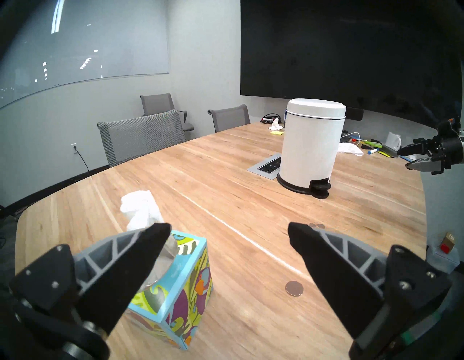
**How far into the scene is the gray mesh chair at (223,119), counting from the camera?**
About 1314mm.

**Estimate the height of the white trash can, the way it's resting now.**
About 264mm.

